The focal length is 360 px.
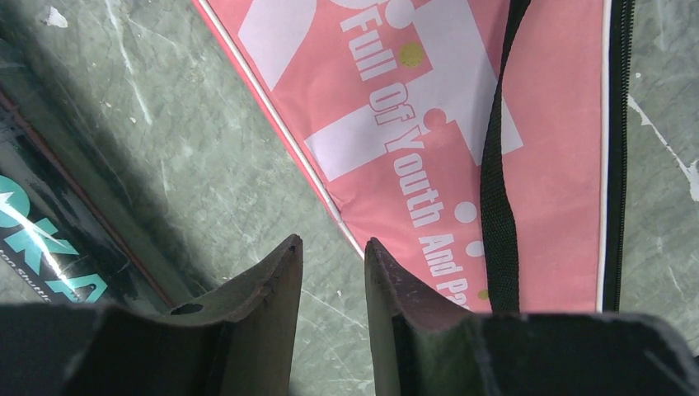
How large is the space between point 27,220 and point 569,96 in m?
0.274

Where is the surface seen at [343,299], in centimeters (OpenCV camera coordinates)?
(-0.4, 7.0, 25.4)

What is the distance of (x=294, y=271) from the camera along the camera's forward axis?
0.399 feet

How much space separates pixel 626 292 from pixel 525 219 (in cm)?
9.9

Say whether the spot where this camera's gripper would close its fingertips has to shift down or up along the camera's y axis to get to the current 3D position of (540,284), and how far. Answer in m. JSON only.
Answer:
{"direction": "down", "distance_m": 0.033}

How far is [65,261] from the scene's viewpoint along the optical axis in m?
0.187

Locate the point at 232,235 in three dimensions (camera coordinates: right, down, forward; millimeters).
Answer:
(-78, 24, 240)

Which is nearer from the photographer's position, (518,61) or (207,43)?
(518,61)

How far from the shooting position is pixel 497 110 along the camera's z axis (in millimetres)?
174

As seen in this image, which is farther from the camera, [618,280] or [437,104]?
[618,280]

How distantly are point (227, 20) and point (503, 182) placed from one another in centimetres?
16.2

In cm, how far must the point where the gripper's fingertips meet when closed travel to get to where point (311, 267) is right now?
10.2

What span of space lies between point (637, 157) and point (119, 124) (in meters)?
0.298

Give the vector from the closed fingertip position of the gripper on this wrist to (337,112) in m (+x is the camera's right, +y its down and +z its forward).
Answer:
(0.000, -0.063, 0.034)

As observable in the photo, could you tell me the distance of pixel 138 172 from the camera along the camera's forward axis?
22.8cm

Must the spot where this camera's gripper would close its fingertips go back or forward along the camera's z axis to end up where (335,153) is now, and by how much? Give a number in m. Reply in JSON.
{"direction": "forward", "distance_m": 0.044}

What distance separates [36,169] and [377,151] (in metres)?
0.176

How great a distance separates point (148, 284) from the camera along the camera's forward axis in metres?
0.218

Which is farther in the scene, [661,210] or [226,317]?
[661,210]

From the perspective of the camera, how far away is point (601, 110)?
0.170 metres

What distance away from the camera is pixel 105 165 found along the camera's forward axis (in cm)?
22.8

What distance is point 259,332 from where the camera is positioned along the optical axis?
0.248 ft

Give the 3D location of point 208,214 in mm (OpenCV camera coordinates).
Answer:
(-93, 9, 235)

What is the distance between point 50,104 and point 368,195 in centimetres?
18.6

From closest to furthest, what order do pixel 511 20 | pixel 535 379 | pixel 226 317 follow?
1. pixel 535 379
2. pixel 226 317
3. pixel 511 20

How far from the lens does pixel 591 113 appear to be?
17.1 cm

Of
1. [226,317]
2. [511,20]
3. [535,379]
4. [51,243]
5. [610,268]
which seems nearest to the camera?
[535,379]
